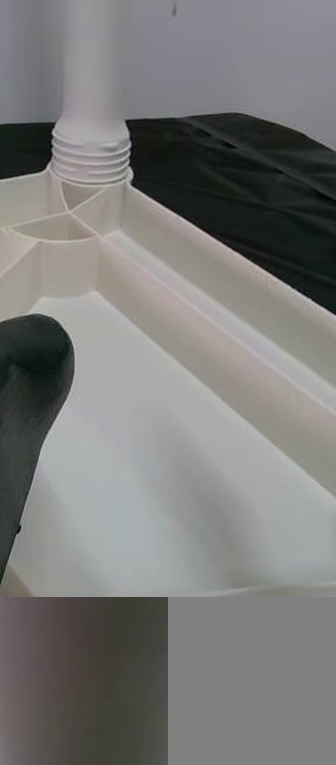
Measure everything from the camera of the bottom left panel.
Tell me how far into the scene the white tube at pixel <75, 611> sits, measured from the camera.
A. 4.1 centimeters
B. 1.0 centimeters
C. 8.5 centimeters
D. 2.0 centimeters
A. 4.1 centimeters
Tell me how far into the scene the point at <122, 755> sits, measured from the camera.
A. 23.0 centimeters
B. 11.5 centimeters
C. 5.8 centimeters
C. 5.8 centimeters
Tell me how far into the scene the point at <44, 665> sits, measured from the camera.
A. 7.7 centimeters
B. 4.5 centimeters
B. 4.5 centimeters
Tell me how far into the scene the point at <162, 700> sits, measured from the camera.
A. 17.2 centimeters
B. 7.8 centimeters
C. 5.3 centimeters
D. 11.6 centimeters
C. 5.3 centimeters
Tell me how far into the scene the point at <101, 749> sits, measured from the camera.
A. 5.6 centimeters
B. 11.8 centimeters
A. 5.6 centimeters
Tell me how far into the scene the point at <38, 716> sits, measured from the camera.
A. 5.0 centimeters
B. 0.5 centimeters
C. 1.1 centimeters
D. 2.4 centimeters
A. 5.0 centimeters
